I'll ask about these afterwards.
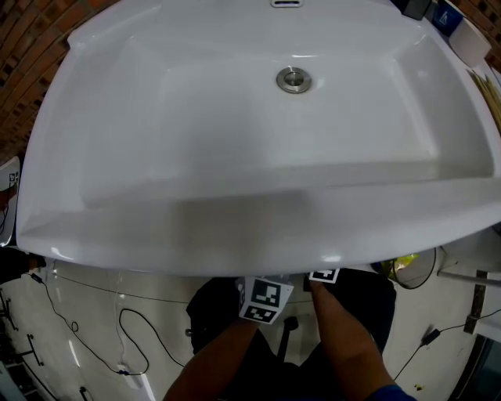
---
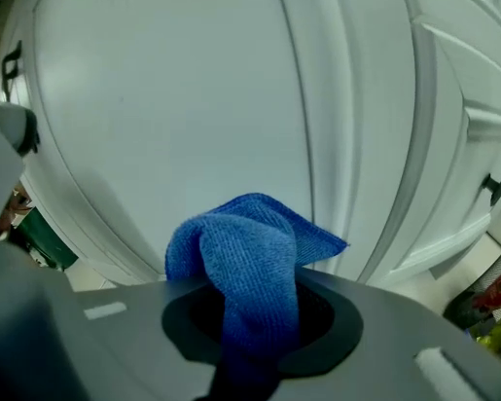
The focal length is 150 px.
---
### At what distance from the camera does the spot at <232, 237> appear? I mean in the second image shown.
approximately 2.4 in

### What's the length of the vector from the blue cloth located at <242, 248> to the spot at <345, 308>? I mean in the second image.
approximately 1.8 in

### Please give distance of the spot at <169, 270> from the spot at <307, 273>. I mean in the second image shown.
approximately 3.0 in

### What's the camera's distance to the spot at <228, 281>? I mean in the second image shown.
approximately 2.2 in

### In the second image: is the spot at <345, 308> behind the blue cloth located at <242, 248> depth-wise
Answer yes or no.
no

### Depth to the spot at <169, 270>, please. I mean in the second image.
approximately 3.0 in

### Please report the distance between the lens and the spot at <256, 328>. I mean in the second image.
approximately 2.0 in

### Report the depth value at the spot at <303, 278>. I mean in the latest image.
approximately 2.4 in

